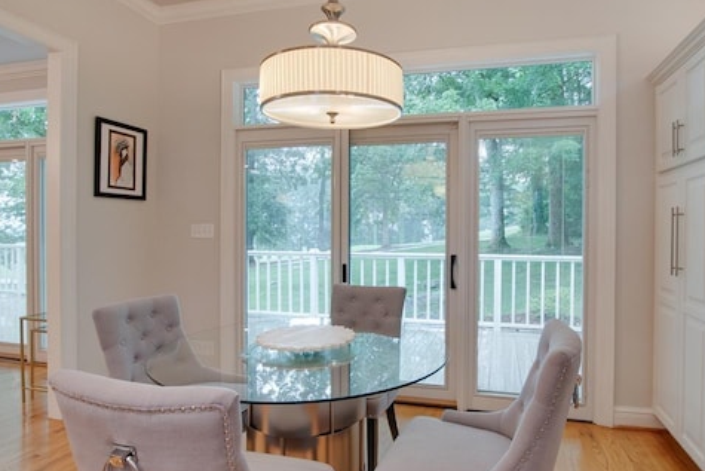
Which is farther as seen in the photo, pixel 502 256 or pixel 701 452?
pixel 502 256

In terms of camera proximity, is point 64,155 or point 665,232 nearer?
point 665,232

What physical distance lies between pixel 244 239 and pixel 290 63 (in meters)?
2.23

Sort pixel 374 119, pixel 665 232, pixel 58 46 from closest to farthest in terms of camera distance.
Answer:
pixel 374 119 < pixel 665 232 < pixel 58 46

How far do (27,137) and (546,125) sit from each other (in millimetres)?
4579

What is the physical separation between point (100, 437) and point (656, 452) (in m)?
2.77

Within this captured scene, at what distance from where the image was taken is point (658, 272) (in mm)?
2653

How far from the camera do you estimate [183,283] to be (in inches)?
151

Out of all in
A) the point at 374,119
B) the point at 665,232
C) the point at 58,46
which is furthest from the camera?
the point at 58,46

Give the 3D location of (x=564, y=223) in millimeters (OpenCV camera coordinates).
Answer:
(1413, -79, 2975)

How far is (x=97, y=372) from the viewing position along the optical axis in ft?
11.3

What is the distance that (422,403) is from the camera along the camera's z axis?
3.29 meters

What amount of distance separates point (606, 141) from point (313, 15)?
223 centimetres

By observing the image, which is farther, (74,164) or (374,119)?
(74,164)

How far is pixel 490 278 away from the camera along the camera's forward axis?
319cm

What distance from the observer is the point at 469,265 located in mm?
3126

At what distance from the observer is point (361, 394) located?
1.51 m

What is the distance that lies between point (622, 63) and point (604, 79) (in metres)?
0.15

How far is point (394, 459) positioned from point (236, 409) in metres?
0.77

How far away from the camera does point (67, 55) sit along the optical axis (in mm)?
3149

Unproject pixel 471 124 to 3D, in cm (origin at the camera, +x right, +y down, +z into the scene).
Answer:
(82, -76, 311)

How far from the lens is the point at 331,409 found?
1731 mm

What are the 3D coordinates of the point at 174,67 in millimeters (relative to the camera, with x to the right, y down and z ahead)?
(-1419, -1353, 3871)
